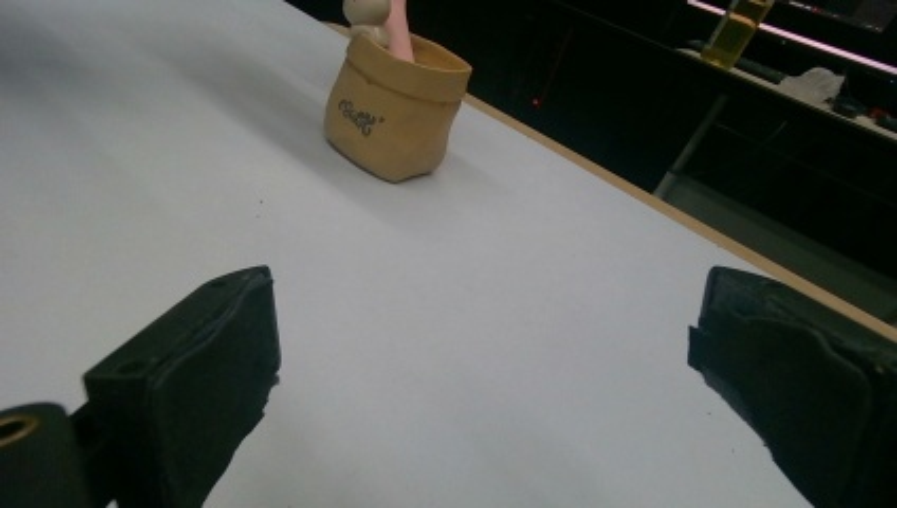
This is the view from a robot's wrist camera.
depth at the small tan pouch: 0.269 m
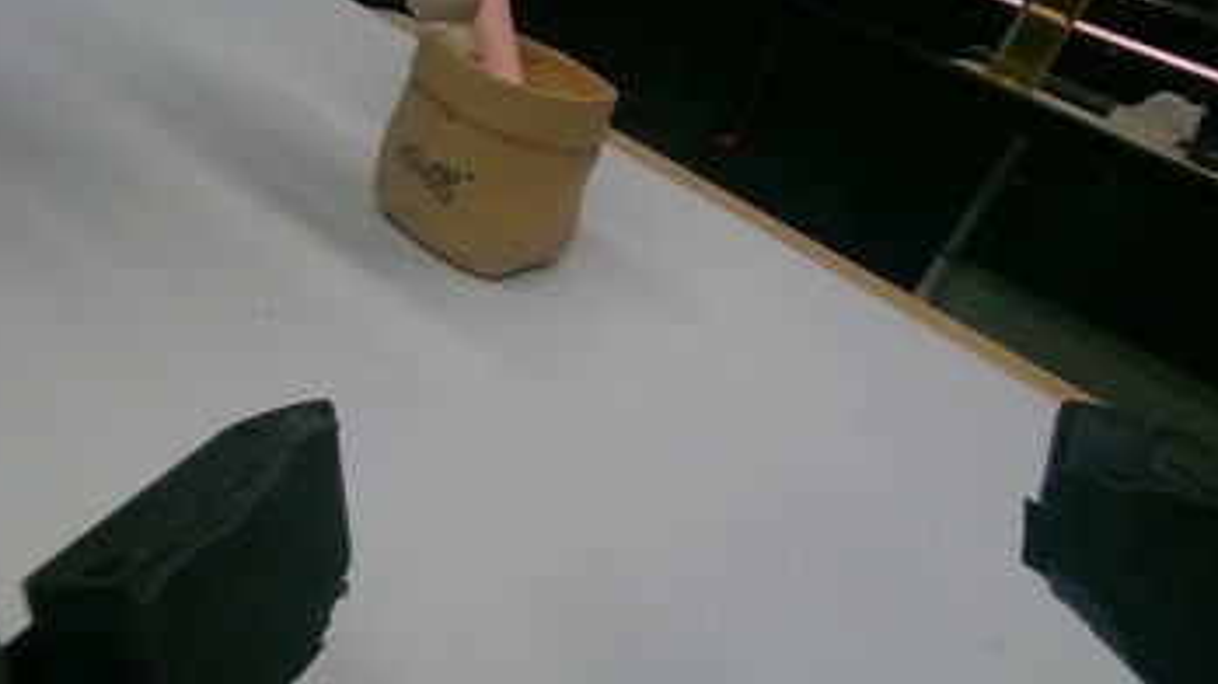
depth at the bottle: 1.113 m
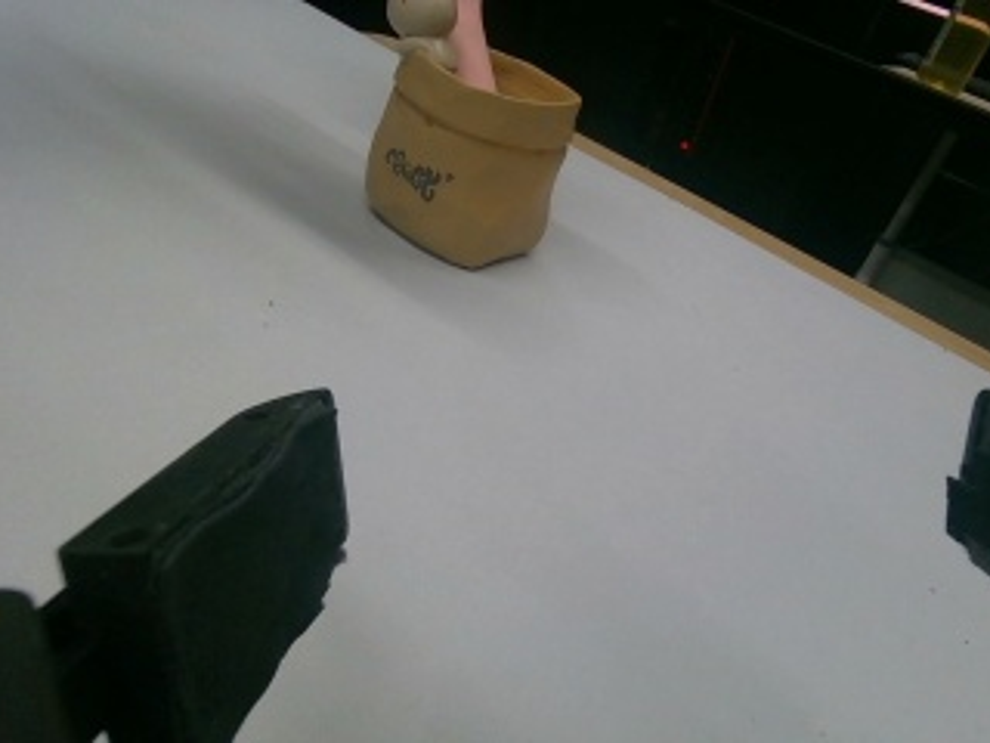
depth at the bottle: 1.107 m
